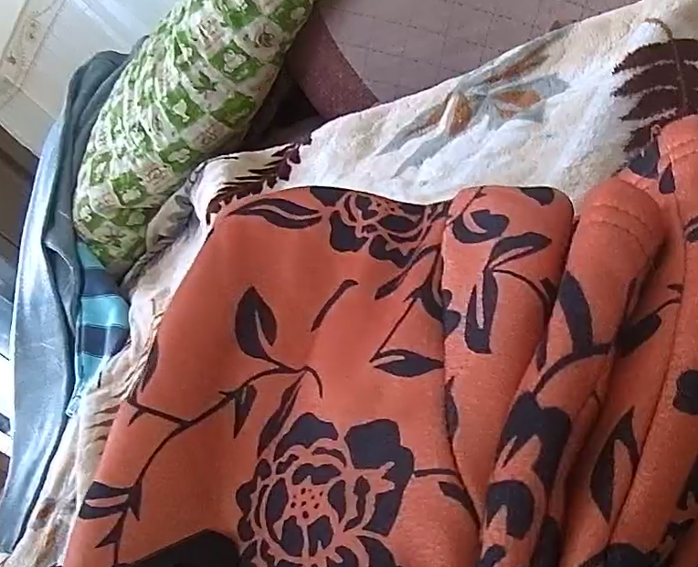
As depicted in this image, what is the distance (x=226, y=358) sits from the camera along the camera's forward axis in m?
0.19

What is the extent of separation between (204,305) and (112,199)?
481 mm

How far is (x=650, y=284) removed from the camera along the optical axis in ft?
0.37

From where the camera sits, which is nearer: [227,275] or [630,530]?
[630,530]

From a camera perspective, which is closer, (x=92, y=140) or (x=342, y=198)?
(x=342, y=198)

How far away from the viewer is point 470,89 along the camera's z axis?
14.55 inches

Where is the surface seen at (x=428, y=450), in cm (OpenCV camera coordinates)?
(1.9, 3.9, 12.7)

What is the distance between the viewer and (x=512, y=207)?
15.3 centimetres

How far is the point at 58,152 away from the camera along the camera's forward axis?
0.67 meters

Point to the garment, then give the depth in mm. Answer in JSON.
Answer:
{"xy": [325, 355], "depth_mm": 178}

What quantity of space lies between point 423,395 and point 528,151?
7.57 inches

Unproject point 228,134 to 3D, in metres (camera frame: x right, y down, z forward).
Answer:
(-0.129, -0.159, 0.569)

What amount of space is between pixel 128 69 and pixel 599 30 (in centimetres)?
53.8

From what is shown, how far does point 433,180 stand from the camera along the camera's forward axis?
0.33 m

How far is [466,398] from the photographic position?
123mm

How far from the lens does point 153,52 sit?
0.56 meters

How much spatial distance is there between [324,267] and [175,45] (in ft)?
1.40
